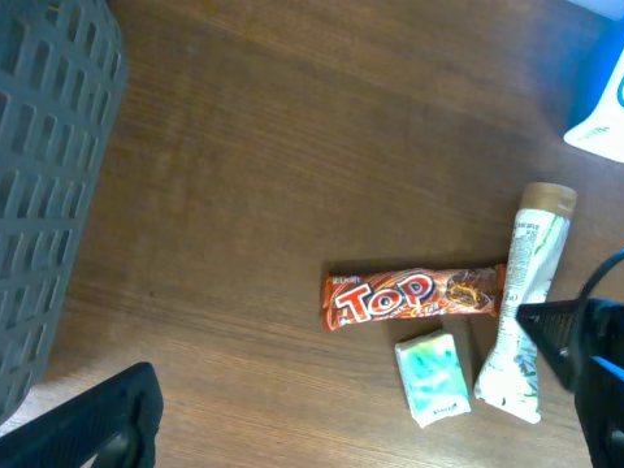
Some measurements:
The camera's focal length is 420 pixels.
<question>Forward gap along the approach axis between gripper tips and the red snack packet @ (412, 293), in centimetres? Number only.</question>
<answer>26</answer>
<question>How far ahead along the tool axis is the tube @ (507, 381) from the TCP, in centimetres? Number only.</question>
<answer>21</answer>
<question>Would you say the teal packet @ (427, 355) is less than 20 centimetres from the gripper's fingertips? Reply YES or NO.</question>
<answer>NO.</answer>
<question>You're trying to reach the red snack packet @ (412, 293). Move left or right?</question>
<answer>right</answer>
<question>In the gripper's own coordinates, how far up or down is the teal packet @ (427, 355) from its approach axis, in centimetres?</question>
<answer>20 down</answer>
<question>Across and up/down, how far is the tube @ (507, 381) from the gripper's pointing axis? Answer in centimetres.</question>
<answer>12 to the right and 21 down</answer>
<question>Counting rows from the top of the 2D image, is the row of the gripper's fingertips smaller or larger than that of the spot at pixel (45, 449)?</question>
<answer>Smaller.</answer>
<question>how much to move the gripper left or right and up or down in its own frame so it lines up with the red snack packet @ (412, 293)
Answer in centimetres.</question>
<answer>4 to the right and 15 down</answer>
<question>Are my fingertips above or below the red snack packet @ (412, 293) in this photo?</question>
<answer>Below.</answer>
